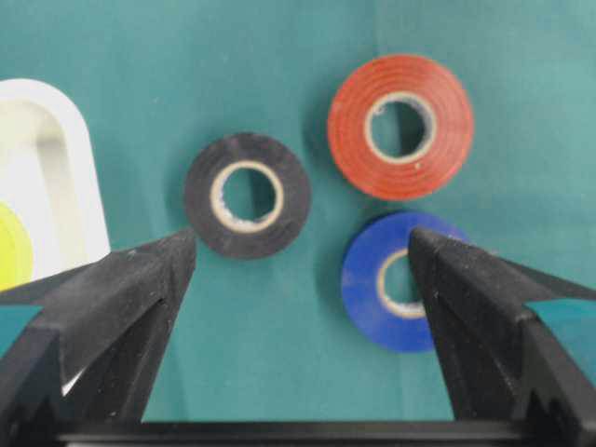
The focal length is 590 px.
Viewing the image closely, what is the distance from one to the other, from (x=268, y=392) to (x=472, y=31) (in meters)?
0.232

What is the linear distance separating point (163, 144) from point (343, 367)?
0.162 m

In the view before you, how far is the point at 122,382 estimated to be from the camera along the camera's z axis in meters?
0.128

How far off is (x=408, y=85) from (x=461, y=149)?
0.044m

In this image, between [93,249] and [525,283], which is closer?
[525,283]

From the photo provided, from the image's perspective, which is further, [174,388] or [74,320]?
[174,388]

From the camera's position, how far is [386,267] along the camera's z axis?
0.318m

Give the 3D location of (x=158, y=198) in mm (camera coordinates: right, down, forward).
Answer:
(-73, -11, 333)

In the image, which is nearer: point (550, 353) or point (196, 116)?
point (550, 353)

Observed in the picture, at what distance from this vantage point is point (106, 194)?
0.333 metres

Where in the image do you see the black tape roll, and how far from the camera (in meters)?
(246, 196), 0.331 meters

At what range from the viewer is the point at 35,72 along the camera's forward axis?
0.327 meters

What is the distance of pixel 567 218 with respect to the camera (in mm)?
330

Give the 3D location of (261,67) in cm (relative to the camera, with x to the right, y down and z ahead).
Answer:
(-1.5, -8.3, 32.5)

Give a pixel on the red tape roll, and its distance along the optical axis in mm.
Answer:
(400, 127), 326 mm

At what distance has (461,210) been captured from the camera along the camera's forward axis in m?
0.331

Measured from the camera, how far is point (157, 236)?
1.098 feet

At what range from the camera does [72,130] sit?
28.6 centimetres

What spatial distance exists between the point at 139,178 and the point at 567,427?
281mm

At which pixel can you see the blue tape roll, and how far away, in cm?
[400, 279], 33.3 cm
